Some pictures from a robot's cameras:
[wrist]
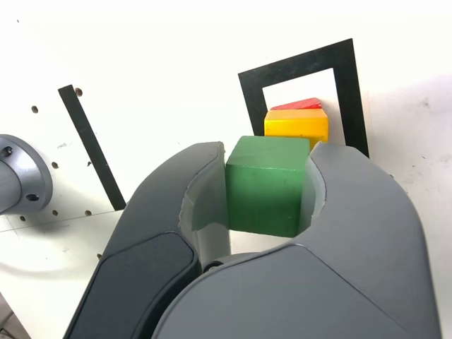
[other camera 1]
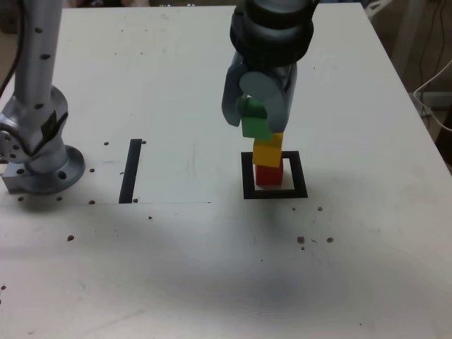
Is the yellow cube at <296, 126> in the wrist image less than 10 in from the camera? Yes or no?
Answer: yes
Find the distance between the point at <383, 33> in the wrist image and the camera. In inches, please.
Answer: The camera sees the point at <383, 33> in the wrist image at a depth of 8.5 in.
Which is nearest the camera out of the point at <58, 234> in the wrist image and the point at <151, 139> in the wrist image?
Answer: Between the point at <58, 234> in the wrist image and the point at <151, 139> in the wrist image, the lens is nearest to the point at <151, 139> in the wrist image.
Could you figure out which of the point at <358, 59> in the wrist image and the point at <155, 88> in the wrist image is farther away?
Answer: Looking at the point at <358, 59> in the wrist image and the point at <155, 88> in the wrist image, the one further back is the point at <155, 88> in the wrist image.
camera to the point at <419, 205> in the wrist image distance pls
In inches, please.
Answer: Looking through the camera, the point at <419, 205> in the wrist image is about 10.1 in away.
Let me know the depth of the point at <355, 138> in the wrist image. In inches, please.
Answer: The depth of the point at <355, 138> in the wrist image is 9.7 in.
